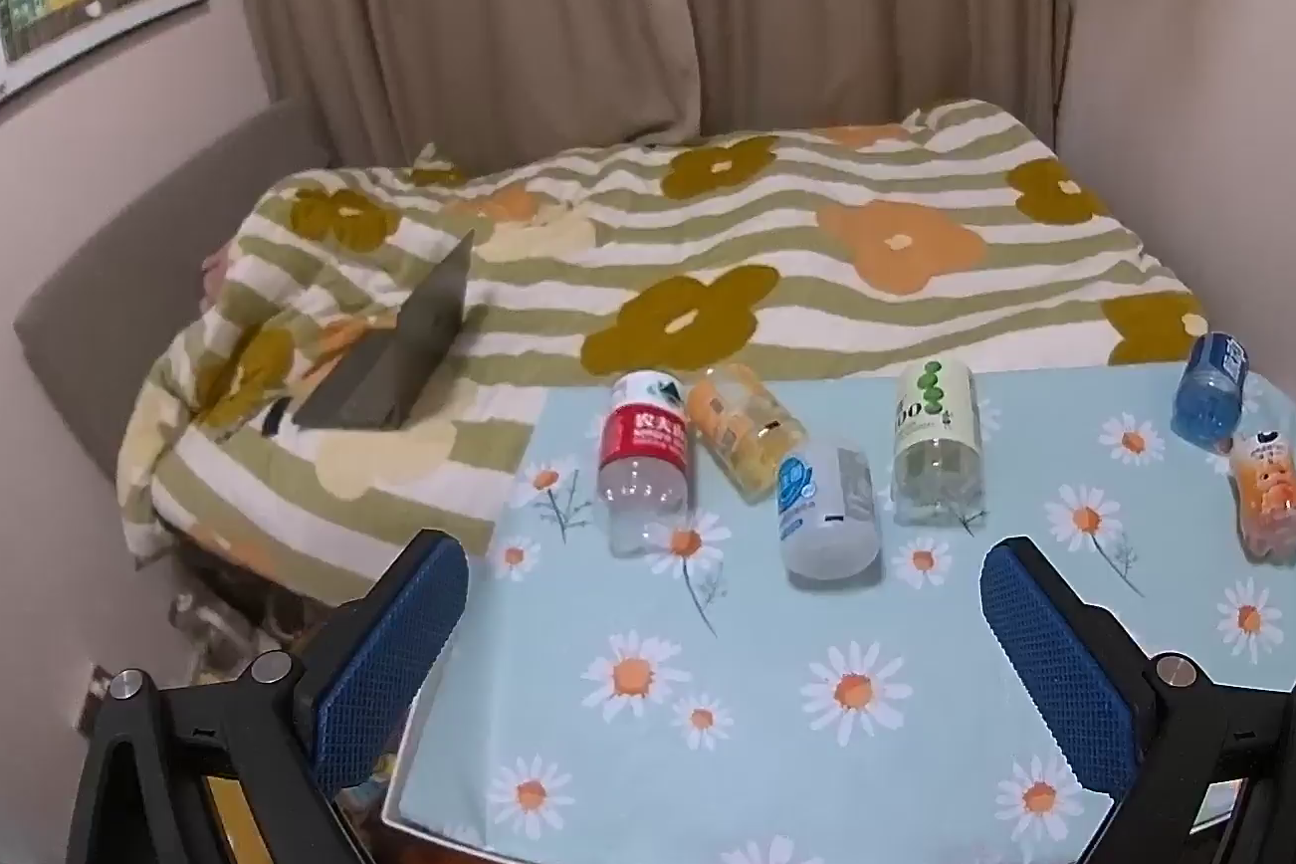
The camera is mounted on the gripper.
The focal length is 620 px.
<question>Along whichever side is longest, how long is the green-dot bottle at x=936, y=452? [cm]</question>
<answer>Maybe 12.0 centimeters.</answer>
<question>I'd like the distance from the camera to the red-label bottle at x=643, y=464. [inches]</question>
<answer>I'd say 15.8 inches.</answer>
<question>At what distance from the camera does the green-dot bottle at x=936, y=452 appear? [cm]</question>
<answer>The camera is 38.1 centimeters from the green-dot bottle at x=936, y=452.</answer>
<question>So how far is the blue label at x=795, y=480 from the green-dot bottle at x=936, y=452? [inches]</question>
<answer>3.7 inches</answer>
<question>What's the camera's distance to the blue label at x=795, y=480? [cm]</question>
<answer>Maybe 37.9 centimeters.</answer>
